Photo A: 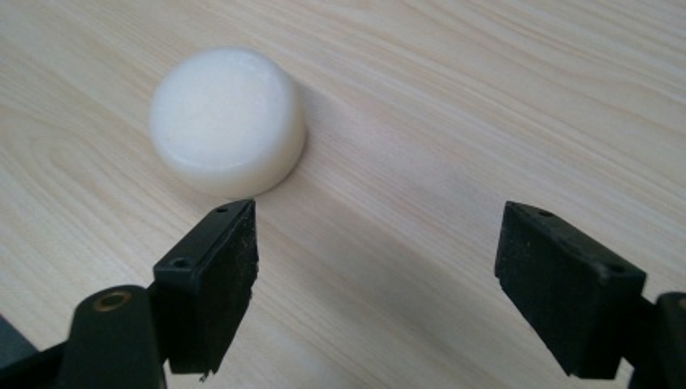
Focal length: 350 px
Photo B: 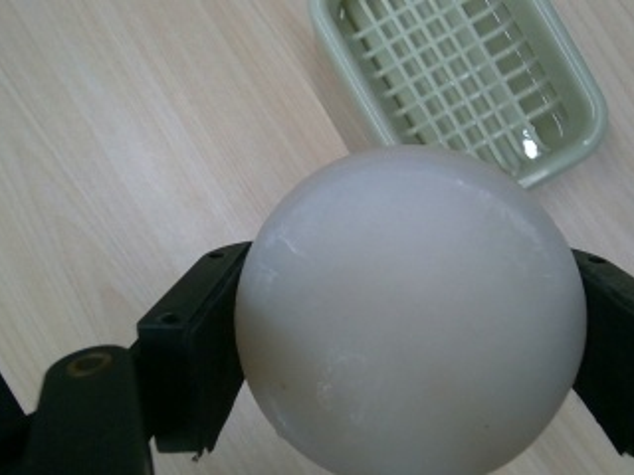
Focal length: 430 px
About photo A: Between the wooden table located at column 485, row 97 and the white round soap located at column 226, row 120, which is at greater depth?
It would be the wooden table.

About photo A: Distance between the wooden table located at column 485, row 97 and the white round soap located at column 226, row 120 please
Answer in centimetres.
About 12.7 centimetres, straight-line.

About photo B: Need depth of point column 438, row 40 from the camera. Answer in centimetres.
Approximately 18.7 centimetres.

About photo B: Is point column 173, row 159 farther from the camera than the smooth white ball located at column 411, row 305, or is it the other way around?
Looks like point column 173, row 159.

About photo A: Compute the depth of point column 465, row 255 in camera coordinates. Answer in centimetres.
Approximately 15.9 centimetres.

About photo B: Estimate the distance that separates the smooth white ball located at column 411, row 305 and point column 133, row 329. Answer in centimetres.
About 18.6 centimetres.

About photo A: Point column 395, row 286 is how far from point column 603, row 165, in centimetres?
Around 11.5 centimetres, point to point.

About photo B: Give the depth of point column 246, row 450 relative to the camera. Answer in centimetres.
Approximately 21.4 centimetres.

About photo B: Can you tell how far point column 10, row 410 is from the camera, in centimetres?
I'd estimate 23.4 centimetres.

